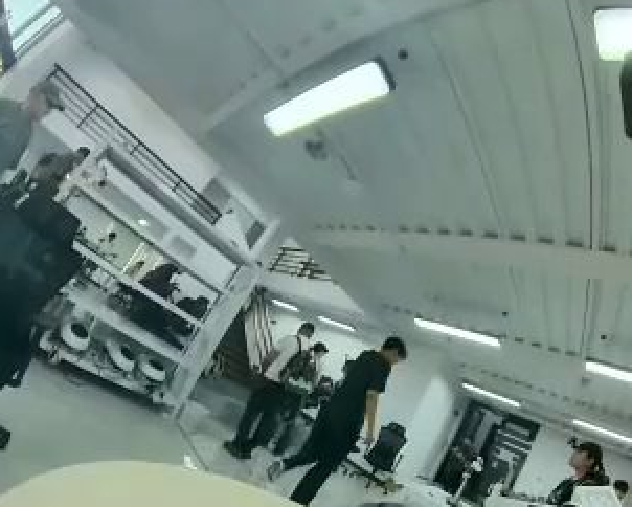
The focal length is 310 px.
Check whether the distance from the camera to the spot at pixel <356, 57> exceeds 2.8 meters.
No
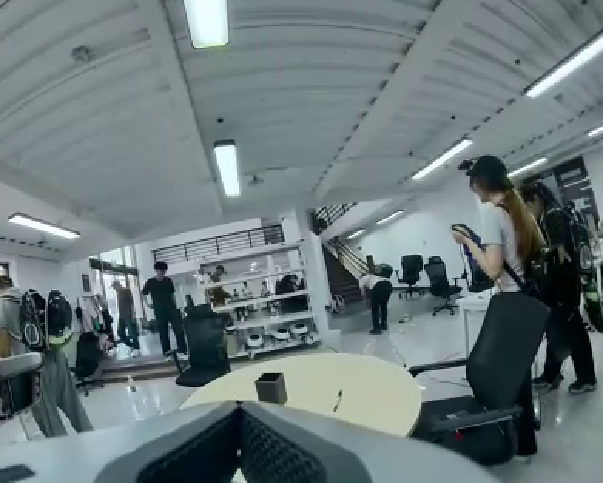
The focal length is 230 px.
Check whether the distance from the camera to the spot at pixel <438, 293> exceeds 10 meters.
No
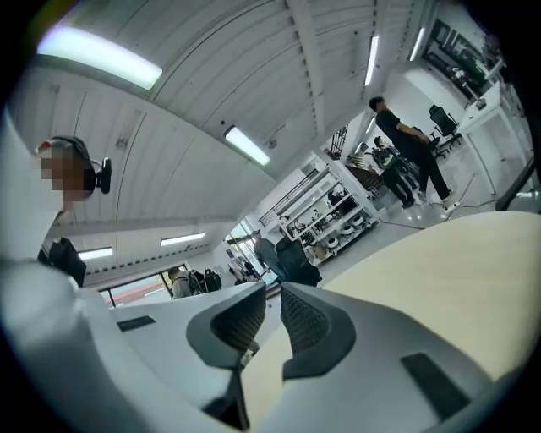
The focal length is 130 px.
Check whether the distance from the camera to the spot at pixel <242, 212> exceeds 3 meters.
Yes
